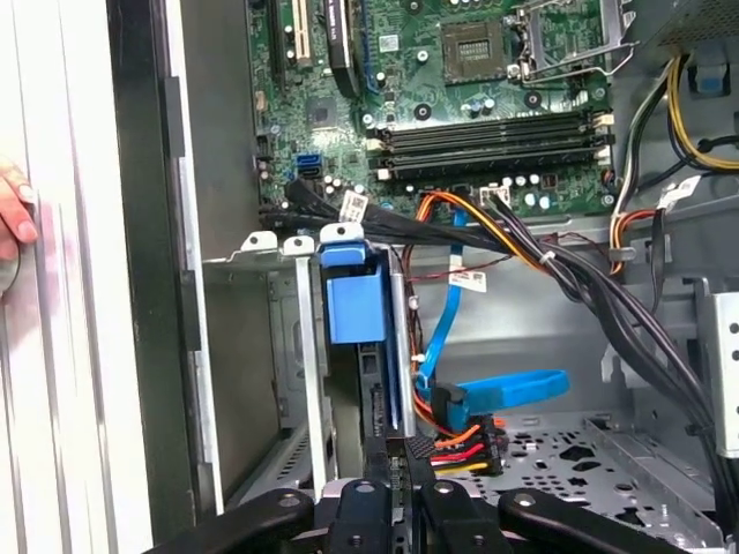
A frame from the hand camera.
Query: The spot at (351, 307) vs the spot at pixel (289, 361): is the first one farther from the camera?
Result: Nope.
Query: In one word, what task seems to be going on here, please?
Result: Disassembly
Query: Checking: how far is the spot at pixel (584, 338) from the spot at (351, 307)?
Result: My estimate is 8.6 in.
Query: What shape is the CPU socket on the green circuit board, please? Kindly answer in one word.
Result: Square
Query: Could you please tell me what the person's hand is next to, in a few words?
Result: The white ridged surface
